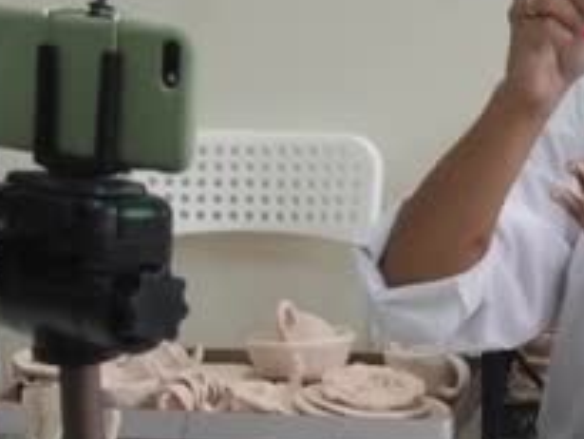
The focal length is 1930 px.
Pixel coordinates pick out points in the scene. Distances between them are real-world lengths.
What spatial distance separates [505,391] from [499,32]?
0.62m

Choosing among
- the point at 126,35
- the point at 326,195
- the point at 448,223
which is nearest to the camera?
the point at 126,35

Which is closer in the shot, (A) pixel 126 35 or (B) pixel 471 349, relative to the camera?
(A) pixel 126 35

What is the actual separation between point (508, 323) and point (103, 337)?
1068 mm

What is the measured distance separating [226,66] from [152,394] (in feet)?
2.35

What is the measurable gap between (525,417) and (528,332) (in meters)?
0.87

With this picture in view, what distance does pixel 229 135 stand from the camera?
2.97 metres

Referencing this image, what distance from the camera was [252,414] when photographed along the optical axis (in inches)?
97.2

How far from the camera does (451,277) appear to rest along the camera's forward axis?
65.1 inches

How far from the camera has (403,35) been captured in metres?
2.96

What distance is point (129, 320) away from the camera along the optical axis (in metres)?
0.67

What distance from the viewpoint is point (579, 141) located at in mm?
1792

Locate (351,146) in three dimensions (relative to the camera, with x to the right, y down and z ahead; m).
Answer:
(0.09, -0.11, 2.89)

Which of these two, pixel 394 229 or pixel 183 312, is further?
pixel 394 229

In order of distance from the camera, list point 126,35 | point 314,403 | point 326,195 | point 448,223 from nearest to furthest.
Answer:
point 126,35
point 448,223
point 314,403
point 326,195

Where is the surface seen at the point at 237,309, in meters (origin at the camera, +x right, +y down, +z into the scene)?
(-0.09, 0.14, 3.13)

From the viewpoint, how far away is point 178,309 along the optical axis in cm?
70

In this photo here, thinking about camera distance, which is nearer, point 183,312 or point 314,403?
point 183,312

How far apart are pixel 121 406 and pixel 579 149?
91cm

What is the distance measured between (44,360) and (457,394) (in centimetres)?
186

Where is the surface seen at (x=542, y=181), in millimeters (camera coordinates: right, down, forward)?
(230, -35, 1760)

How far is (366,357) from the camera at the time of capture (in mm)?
2714

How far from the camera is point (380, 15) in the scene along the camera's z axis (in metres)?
2.97
